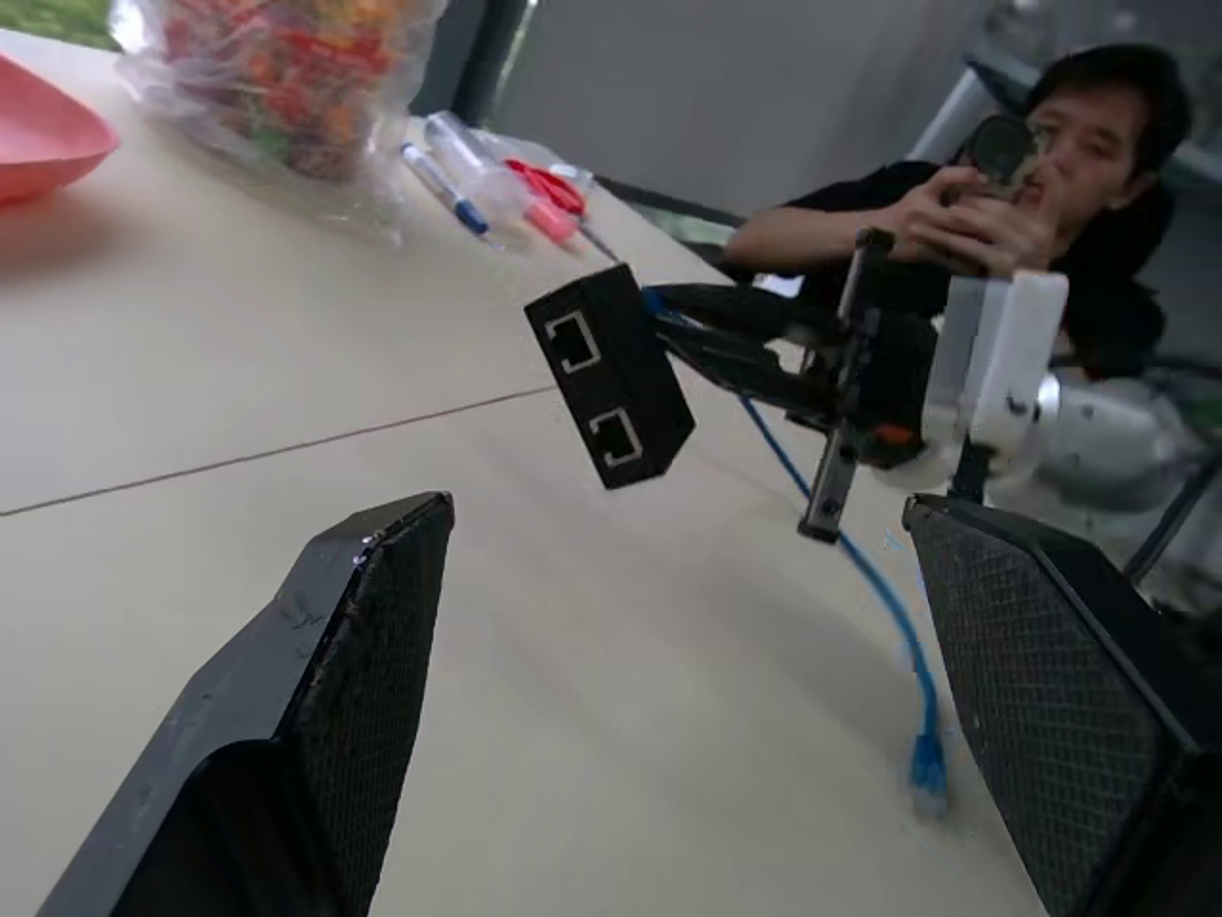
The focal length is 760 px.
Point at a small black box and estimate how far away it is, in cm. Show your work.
Pixel: (596, 335)
Edge pixels: (574, 284), (661, 475)
Apparent size = sqrt((661 - 574)^2 + (475 - 284)^2) = 210 px
True size: about 6.8 cm
Distance from the camera = focal length * true size / apparent size = 760 * 6.8 / 210 = 24.6 cm
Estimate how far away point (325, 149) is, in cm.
43.6
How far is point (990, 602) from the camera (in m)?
0.080
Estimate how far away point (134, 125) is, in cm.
39.2
